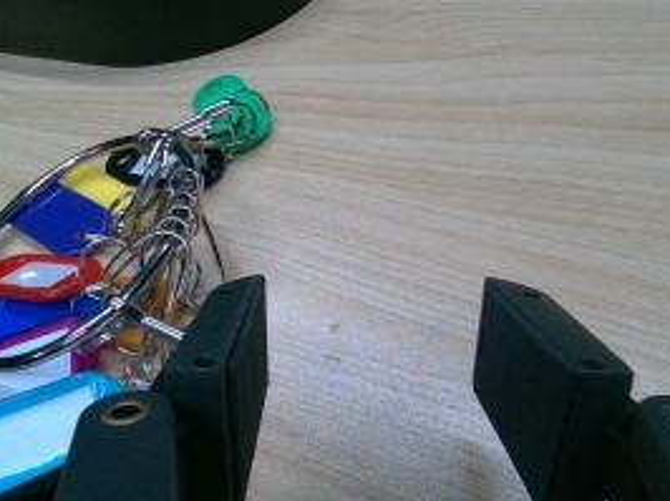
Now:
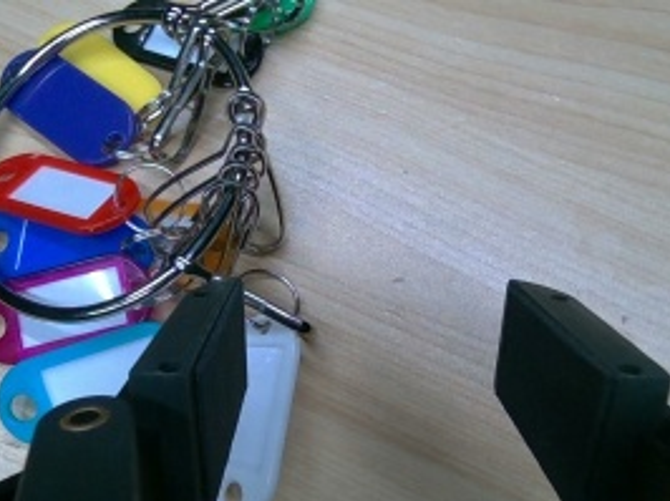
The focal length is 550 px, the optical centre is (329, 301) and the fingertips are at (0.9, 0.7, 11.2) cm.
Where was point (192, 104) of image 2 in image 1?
[157, 204]
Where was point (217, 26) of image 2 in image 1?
[176, 137]
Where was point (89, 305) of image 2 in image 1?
[36, 349]
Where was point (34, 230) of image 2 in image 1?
[6, 308]
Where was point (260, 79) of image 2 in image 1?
[221, 184]
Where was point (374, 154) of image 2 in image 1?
[316, 228]
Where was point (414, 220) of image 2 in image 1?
[353, 275]
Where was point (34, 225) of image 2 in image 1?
[7, 303]
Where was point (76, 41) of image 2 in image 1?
[74, 169]
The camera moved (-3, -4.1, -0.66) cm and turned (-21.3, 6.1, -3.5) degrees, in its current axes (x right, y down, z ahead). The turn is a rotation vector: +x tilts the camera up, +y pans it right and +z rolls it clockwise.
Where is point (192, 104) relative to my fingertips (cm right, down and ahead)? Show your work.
Match in image 1: (157, 204)
Lens distortion: small
Corrected for the turn = (157, 204) rotated by (21.3, -6.1, 3.5) degrees = (70, -60)
Disparity in y = -60 - 104 = -164 px
Pixels from centre = -60 - 301 = -361 px
Depth = (focal length × move down - pixels from centre × move ahead) / disparity = (550 × (-4.1) - (-361) × (-0.66)) / (-164) = (-2255 - 238.26) / (-164) = -2493.26 / (-164) = 15.2 cm
Right of the camera = (x - centre x) × depth / focal length = (192 - 329) × 15.2 / 550 = -3.8 cm
Down from the camera = (y - centre y) × depth / focal length = (104 - 301) × 15.2 / 550 = -5.4 cm
From the fingertips = (right, down, depth) - fingertips = (-3.8, -5.4, 15.2) - (0.9, 0.7, 11.2) = (-4.7, -6.1, 4.0) cm
Between the fingers? no
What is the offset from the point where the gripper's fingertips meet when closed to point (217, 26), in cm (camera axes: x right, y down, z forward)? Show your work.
Match in image 1: (176, 137)
Lens distortion: small
Corrected for the turn = (176, 137) rotated by (21.3, -6.1, 3.5) degrees = (88, -156)
Disparity in y = -156 - 26 = -182 px
Pixels from centre = -156 - 301 = -457 px
Depth = (focal length × move down - pixels from centre × move ahead) / disparity = (550 × (-4.1) - (-457) × (-0.66)) / (-182) = (-2255 - 301.62) / (-182) = -2556.62 / (-182) = 14.0 cm
Right of the camera = (x - centre x) × depth / focal length = (217 - 329) × 14.0 / 550 = -2.9 cm
Down from the camera = (y - centre y) × depth / focal length = (26 - 301) × 14.0 / 550 = -7.0 cm
From the fingertips = (right, down, depth) - fingertips = (-2.9, -7.0, 14.0) - (0.9, 0.7, 11.2) = (-3.8, -7.7, 2.8) cm
Between the fingers? no
